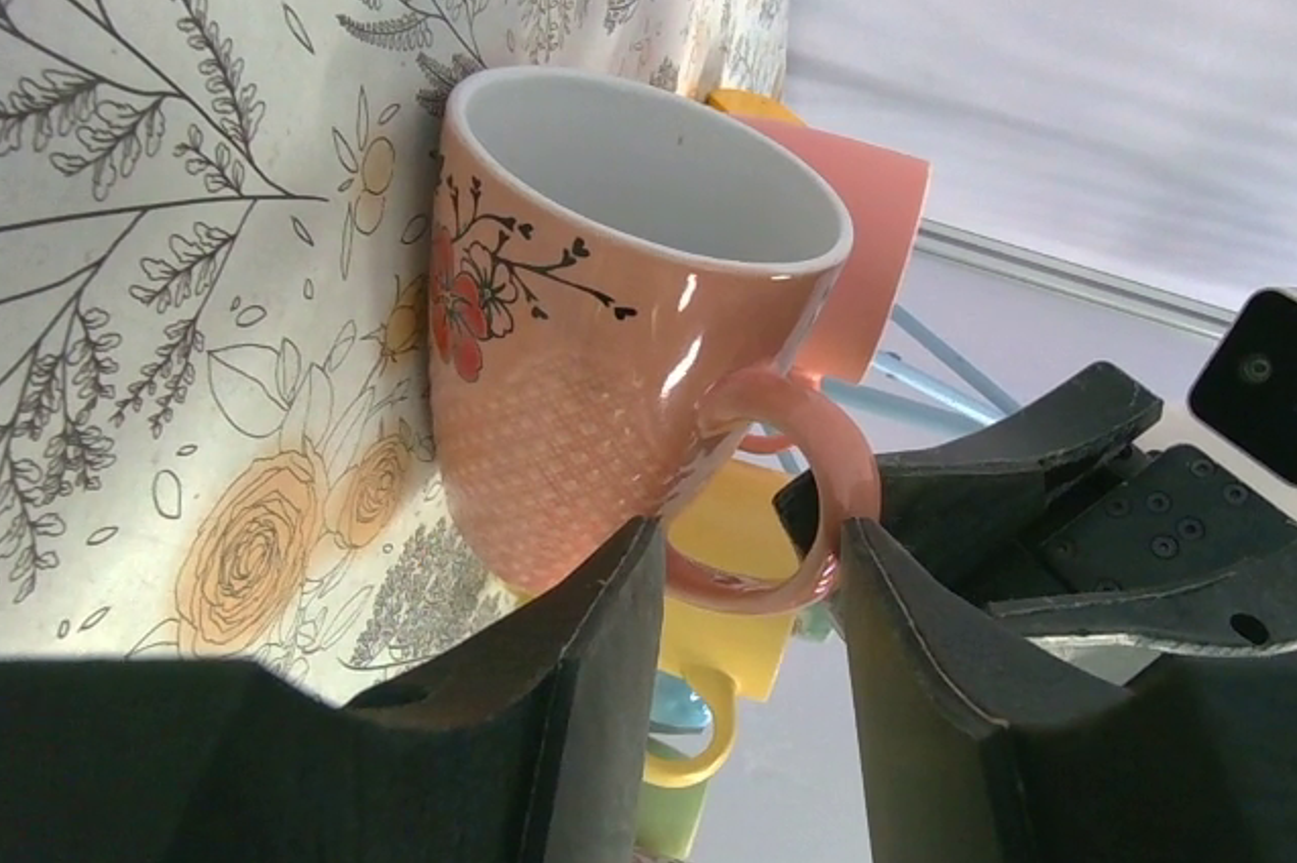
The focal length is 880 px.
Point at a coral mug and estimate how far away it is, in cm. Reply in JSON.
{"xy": [556, 397], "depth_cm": 17.1}
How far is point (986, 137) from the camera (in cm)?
72.0
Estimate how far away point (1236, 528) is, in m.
0.208
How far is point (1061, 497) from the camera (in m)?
0.218
